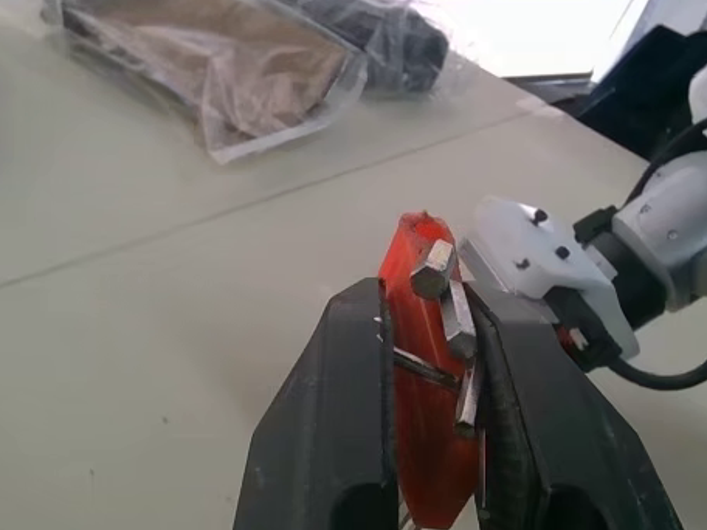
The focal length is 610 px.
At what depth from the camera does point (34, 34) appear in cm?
48.8

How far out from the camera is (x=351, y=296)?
3.43 inches

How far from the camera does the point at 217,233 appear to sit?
37.6cm

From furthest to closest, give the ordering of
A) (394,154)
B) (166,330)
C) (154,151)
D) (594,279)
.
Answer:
1. (394,154)
2. (154,151)
3. (166,330)
4. (594,279)

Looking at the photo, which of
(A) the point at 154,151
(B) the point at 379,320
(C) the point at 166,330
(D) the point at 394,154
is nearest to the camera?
(B) the point at 379,320

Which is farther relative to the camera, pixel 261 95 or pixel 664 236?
pixel 261 95

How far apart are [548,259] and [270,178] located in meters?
0.246

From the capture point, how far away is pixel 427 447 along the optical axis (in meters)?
0.082

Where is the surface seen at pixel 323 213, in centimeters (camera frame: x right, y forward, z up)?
(-2.1, 42.8, 3.7)

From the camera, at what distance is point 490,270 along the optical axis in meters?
0.247

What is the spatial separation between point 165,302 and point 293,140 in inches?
8.50

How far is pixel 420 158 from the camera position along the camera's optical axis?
539 millimetres

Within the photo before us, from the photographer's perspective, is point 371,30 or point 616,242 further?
point 371,30

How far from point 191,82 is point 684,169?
0.330m

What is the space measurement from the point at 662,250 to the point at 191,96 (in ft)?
1.070

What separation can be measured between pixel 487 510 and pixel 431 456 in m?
0.011

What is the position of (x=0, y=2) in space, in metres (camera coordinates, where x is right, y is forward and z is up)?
(-0.295, 0.506, 0.220)

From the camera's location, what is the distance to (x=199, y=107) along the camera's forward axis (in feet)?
1.415

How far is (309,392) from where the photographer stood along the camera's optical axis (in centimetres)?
6.7

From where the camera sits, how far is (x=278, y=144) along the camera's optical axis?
0.479 meters

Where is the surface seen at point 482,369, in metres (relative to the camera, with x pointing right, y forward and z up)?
(0.016, 0.077, -0.013)

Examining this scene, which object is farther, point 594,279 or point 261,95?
point 261,95

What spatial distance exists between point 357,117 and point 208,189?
0.666ft
